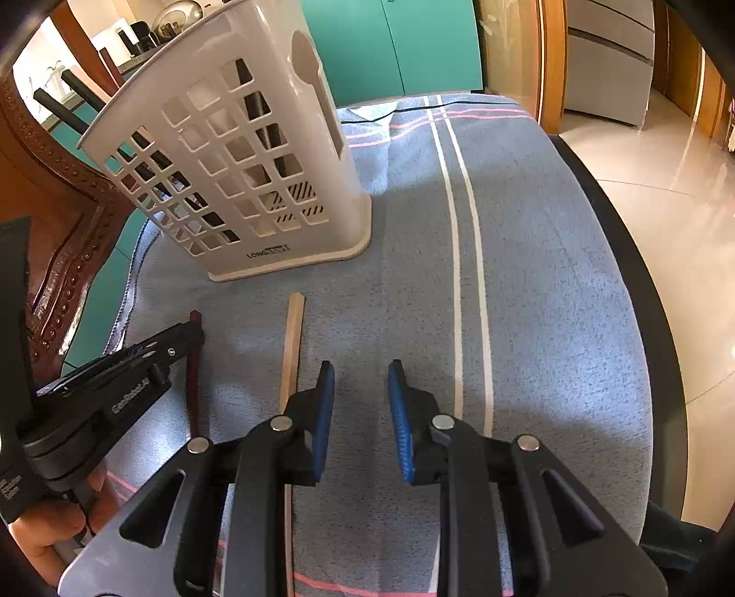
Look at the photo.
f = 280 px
1. Next, the distance between point (160, 97) and the blue striped cloth near (528, 276).
7.7 in
2. Could you tell me how far apart point (438, 77) and the dark red chopstick near (193, 381) really are?
61.1 in
3. How far does the camera sit from the dark red chopstick near (193, 381)?
5.9 in
4. Camera distance of the blue striped cloth near (528, 276)?
5.0 in
5. What's the distance from my viewpoint to point (262, 86)?
3.2 in
6. What depth would a depth sensor at the camera report for point (160, 97)?
2.9 in
7. Point (364, 425) or point (211, 221): which one is nearer the camera?
point (364, 425)
8. Which is the closer of the two, point (438, 77) or point (168, 180)?
point (168, 180)
